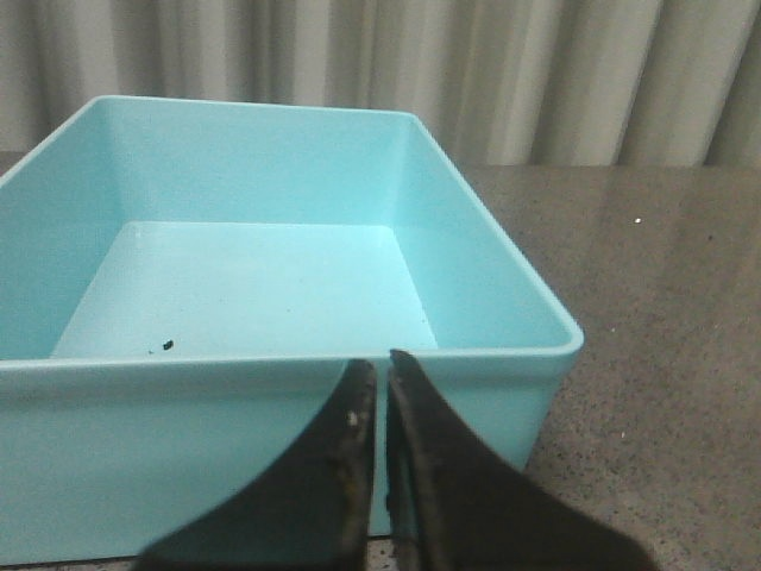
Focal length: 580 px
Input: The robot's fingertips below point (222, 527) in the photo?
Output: no
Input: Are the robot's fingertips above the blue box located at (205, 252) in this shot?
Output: no
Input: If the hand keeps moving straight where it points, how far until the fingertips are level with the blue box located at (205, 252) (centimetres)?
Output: 32.0 cm
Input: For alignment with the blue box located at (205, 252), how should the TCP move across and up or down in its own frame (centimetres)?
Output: 12.8 cm left, 7.7 cm down
